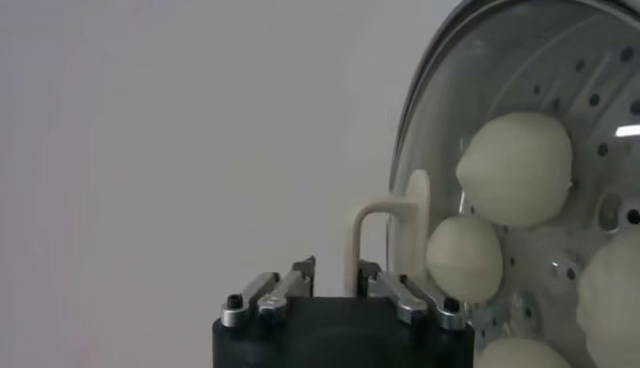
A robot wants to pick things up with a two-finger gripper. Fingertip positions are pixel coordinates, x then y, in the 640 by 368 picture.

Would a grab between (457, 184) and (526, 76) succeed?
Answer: No

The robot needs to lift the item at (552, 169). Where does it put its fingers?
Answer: [[485, 232], [579, 120]]

